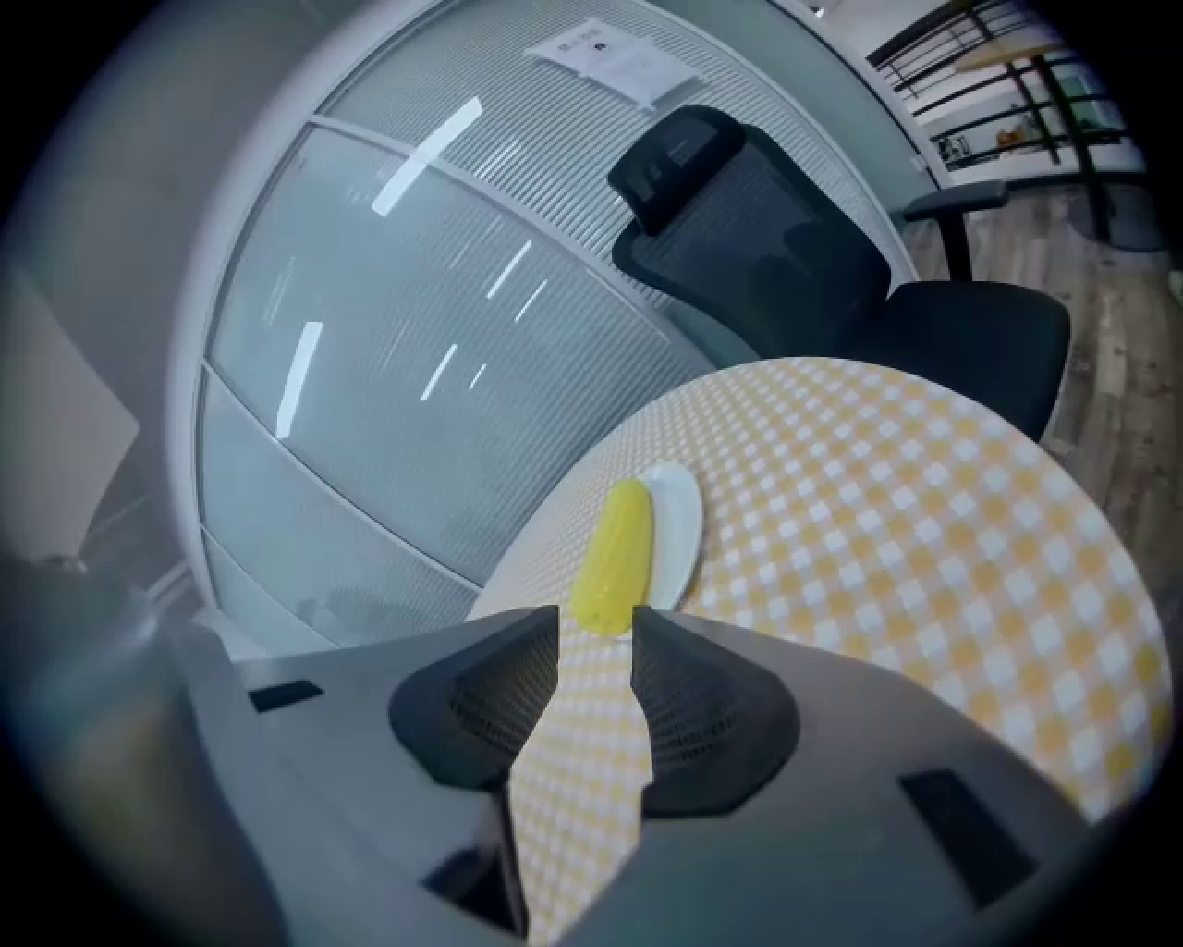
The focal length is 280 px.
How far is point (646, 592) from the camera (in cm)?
21.1
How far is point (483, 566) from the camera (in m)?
0.99
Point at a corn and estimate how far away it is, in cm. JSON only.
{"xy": [614, 578], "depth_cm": 20.7}
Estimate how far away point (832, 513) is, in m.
0.13
